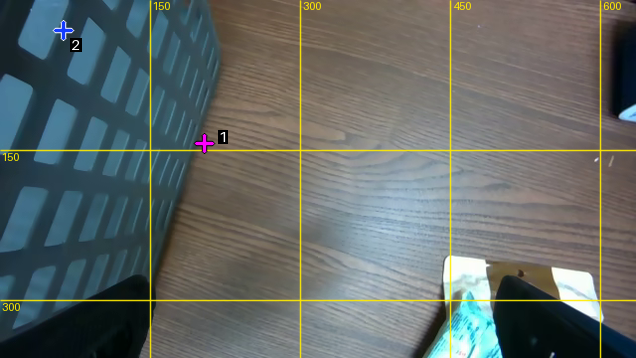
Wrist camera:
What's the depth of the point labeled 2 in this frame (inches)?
4.7 inches

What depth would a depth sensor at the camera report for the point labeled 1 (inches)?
13.8 inches

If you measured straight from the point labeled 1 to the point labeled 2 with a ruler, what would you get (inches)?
9.2 inches

